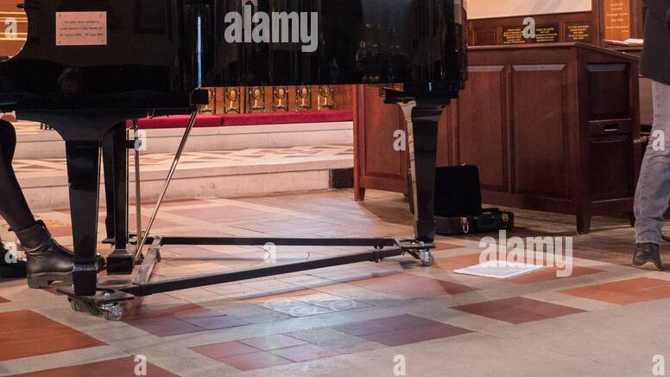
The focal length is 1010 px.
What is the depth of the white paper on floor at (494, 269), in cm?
370.9
